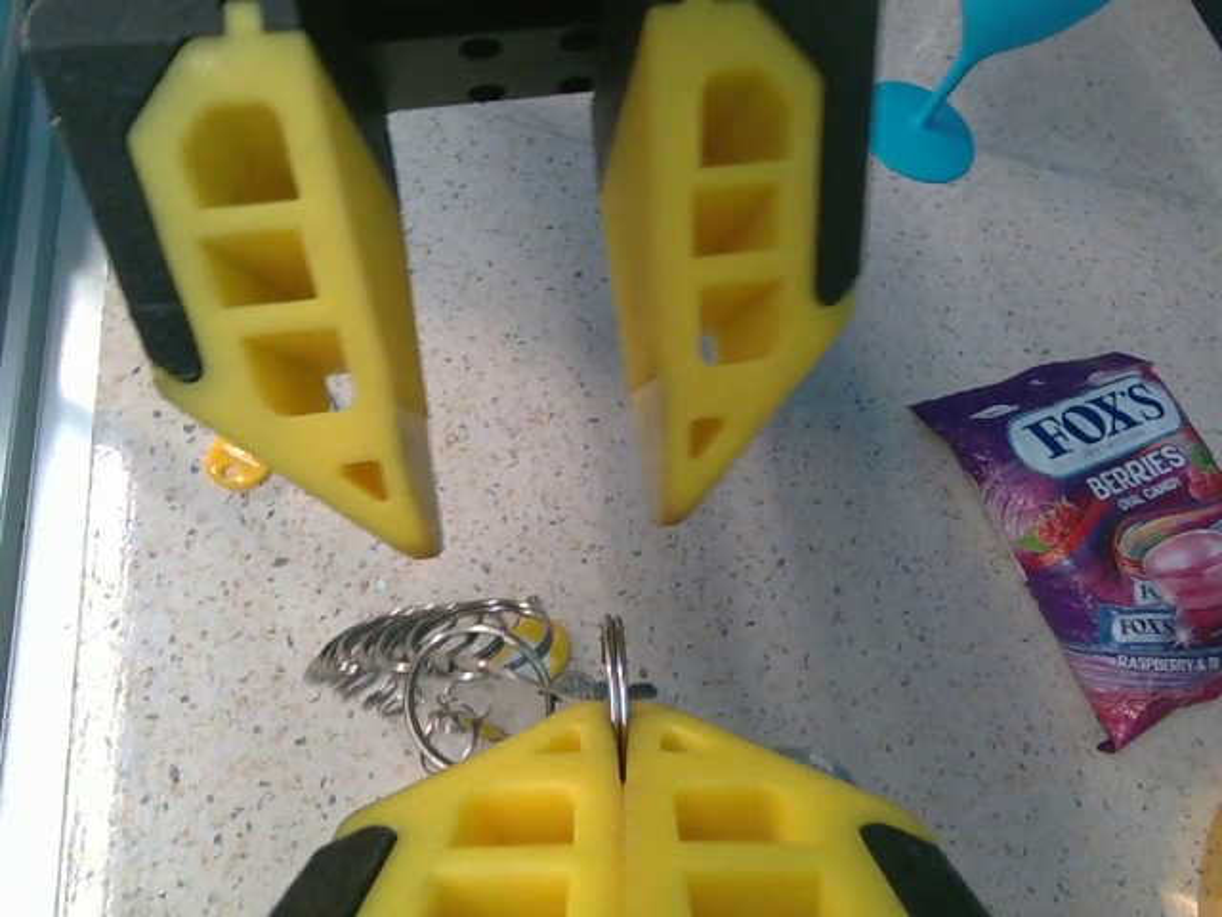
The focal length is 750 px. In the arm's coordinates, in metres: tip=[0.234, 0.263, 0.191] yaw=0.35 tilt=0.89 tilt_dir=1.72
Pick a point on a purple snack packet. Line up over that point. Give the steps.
Purple snack packet: at (1089, 463)
Going straight down, the gripper lands at: (496, 774)
Gap right in the image: about 0.250 m
Gap up in the image: about 0.125 m
Image right, in the arm's axes = (cos(yaw), sin(yaw)) = (cos(0.35), sin(0.35)) = (0.939, 0.343)
Image up, in the arm's axes = (-sin(yaw), cos(yaw)) = (-0.343, 0.939)
Move = gap right * image right + gap up * image up = 0.250 * (0.939, 0.343) + 0.125 * (-0.343, 0.939) = (0.192, 0.203) m
New position = tip + move = (0.234, 0.263) + (0.192, 0.203) = (0.426, 0.466) m
Distance to move = sqrt(0.192^2 + 0.203^2) = 0.279 m
Lined up before moving (within 0.02 m)? 0.279 >= 0.02, so no
